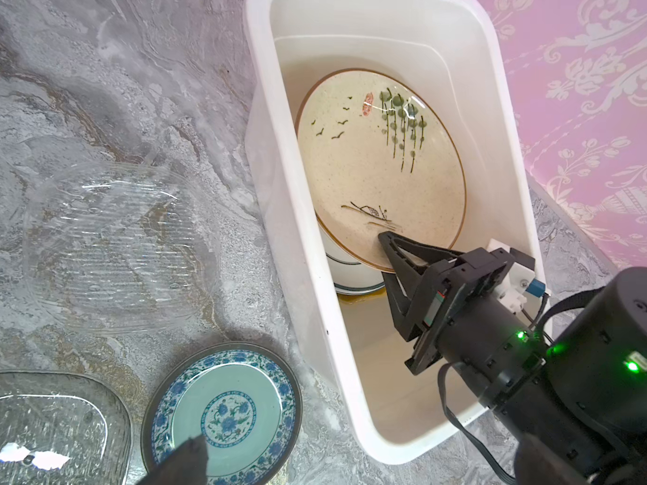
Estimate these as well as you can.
Operator: If the goal is alignment with the cream plate at [377, 165], is the correct sideways move for the gripper right or left?
Robot: right
Operator: is the teal plate at [225, 420] down or up from the cream plate at [377, 165] in the photo? one word answer
Robot: down
Operator: Taking the teal plate at [225, 420] as the fixed target, in which direction, right or left, must the cream plate at [377, 165] travel within the frame?
Robot: left
Operator: i'm wondering: would 28 cm forward leave the fingertips short of the teal plate at [225, 420]? Write 1 for yes and 0 for no.
Robot: 0
